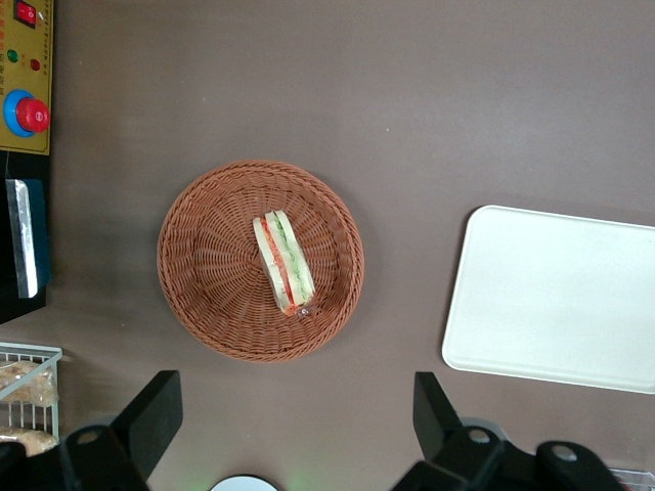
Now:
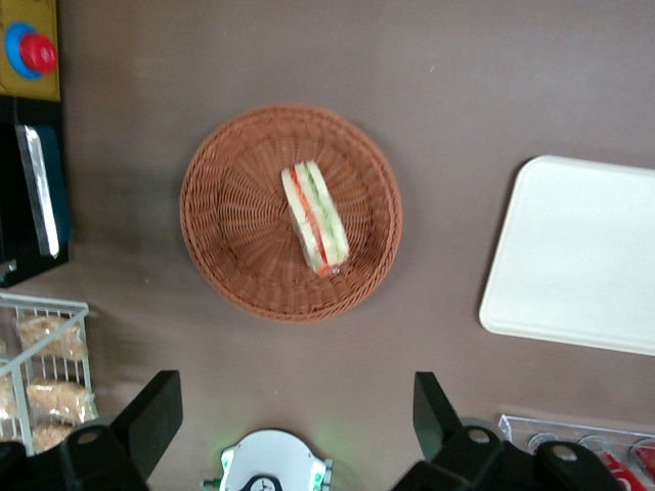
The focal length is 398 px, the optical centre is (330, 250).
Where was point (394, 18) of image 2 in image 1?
[352, 88]
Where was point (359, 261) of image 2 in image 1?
[327, 302]
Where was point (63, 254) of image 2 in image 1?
[41, 298]
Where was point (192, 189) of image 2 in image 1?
[170, 236]
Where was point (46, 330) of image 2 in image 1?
[16, 376]
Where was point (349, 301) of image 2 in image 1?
[317, 340]
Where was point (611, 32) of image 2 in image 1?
[536, 102]
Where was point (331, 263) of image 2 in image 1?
[297, 303]
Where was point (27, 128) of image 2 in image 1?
[16, 181]
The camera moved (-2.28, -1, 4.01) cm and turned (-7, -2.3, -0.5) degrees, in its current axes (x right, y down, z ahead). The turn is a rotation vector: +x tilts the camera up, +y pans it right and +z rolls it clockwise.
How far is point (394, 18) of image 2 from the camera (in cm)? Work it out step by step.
Same point in image 1: (352, 88)
Lens distortion: small
Corrected for the turn = (352, 88) rotated by (7, 2.3, 0.5) degrees = (372, 28)
Disparity in x = 372 − 394 = -22 px
Pixels from centre = 372 − 330 = 42 px
Depth = (focal length × move right − pixels from centre × move ahead) / disparity = (398 × (-2.28) − 42 × 4.01) / (-22) = (-907.44 − 168.42) / (-22) = -1075.86 / (-22) = 48.9 cm
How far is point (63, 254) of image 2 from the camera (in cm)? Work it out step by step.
Same point in image 1: (41, 298)
Lens distortion: small
Corrected for the turn = (41, 298) rotated by (7, 2.3, 0.5) degrees = (66, 246)
Disparity in y = 246 − 254 = -8 px, too small to triangulate
Depth ≈ 57.5 cm
